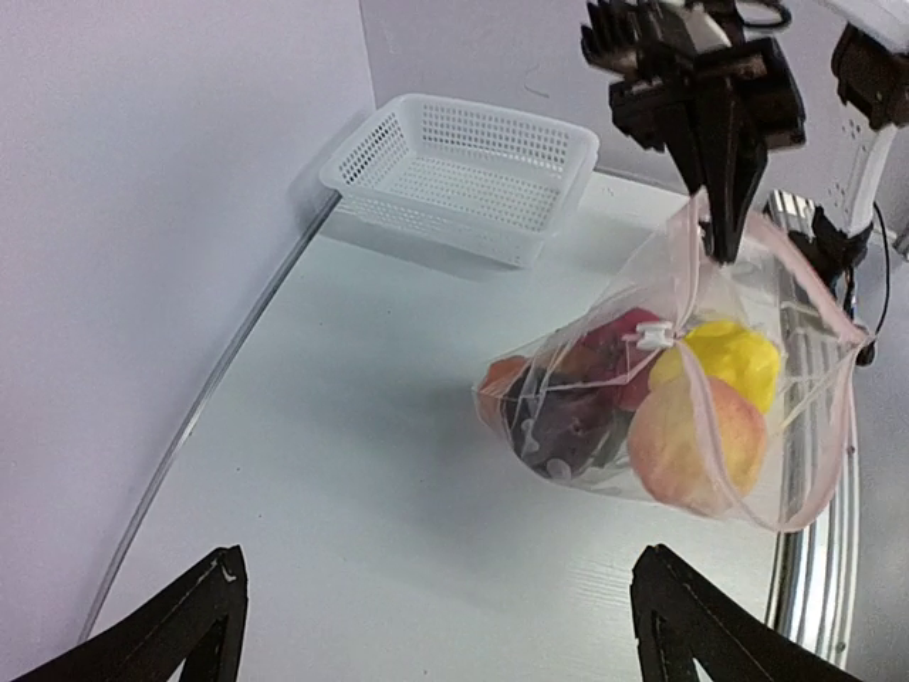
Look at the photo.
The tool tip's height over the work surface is 38.7 centimeters.
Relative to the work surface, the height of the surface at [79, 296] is 22.8 centimeters.
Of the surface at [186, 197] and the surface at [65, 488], the surface at [65, 488] is lower.
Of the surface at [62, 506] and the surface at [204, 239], the surface at [62, 506] is lower.
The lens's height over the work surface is 49.3 centimeters.
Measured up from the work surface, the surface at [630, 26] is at 43.2 centimeters.
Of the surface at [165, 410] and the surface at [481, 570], the surface at [165, 410] is higher.
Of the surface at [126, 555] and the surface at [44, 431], the surface at [44, 431] is higher.
